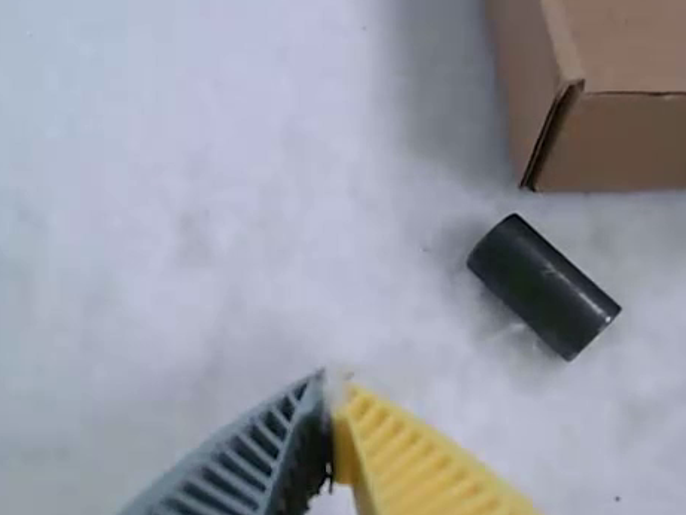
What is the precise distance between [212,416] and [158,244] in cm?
5.2

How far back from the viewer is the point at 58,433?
0.17m

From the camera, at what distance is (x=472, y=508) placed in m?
0.10

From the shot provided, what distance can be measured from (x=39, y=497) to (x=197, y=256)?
0.07m

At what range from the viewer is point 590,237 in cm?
18.2

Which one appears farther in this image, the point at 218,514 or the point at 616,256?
the point at 616,256

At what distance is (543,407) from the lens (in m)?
0.16

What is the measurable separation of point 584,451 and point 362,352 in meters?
0.06

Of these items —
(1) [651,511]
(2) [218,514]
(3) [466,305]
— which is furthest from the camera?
(3) [466,305]

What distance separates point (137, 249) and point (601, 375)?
0.421 ft

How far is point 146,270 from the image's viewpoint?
0.613ft

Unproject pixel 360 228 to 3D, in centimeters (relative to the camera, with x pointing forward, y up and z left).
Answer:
(18.8, 0.8, -0.5)

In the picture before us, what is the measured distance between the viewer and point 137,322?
180mm

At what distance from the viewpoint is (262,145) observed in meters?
0.20

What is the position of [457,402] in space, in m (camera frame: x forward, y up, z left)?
(0.165, -0.036, -0.028)

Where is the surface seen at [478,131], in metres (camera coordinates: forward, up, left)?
(0.198, 0.037, -0.040)

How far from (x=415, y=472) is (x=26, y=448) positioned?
0.11 meters

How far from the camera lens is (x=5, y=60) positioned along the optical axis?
0.729 ft

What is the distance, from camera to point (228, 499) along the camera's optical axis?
9.5 cm

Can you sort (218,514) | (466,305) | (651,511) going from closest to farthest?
(218,514)
(651,511)
(466,305)

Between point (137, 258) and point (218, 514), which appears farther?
point (137, 258)

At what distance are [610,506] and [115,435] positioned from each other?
0.12m

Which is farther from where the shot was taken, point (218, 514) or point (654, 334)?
point (654, 334)
